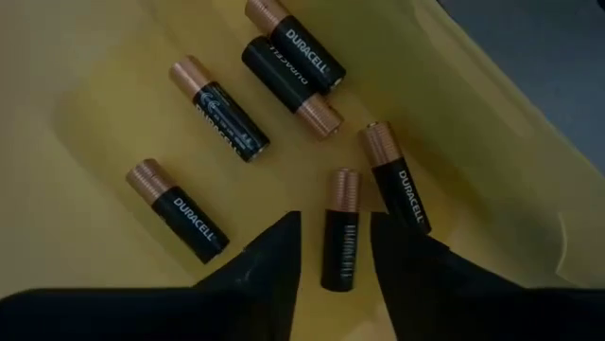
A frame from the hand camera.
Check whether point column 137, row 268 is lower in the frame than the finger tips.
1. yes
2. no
1. yes
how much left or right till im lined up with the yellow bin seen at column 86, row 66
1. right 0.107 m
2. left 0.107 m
2. left 0.107 m
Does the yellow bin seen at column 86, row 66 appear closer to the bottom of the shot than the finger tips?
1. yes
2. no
2. no
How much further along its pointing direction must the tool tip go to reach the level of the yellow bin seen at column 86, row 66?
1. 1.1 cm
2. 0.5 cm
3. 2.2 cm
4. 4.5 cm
4. 4.5 cm
